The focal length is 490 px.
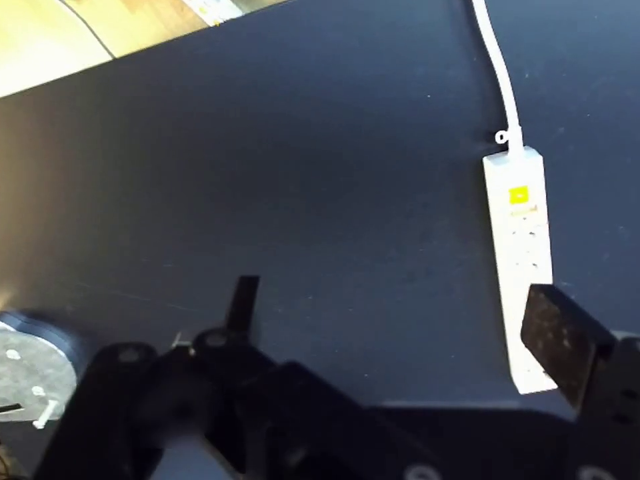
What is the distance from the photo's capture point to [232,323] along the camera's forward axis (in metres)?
0.124

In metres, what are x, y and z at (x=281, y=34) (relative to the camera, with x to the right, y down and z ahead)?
(-0.040, -0.209, 0.497)

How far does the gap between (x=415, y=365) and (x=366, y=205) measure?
0.255m

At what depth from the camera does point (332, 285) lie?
0.629 metres

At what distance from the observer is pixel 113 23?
127.5cm

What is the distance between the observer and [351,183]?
565 millimetres

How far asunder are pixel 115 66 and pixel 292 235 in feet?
0.886

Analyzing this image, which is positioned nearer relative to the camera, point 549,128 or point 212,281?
point 549,128

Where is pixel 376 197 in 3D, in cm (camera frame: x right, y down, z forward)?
(6.5, -5.0, 57.2)

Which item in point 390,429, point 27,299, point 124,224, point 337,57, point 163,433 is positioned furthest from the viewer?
point 27,299

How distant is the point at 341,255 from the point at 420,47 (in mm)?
252

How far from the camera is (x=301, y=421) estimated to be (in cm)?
8.2

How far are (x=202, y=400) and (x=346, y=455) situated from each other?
0.051 m

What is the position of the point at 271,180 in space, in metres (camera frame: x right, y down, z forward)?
(-0.057, -0.069, 0.566)

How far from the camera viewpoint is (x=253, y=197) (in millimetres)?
576

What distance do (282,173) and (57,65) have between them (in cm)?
110.5

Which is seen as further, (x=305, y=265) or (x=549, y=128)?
(x=305, y=265)

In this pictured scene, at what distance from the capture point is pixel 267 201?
0.579 meters

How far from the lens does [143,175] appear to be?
56.8cm

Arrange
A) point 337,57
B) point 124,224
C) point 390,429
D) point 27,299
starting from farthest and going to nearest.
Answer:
point 27,299 > point 124,224 > point 337,57 > point 390,429

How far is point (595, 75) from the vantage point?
19.97 inches

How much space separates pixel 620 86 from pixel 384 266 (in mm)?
312

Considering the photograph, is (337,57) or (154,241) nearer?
(337,57)
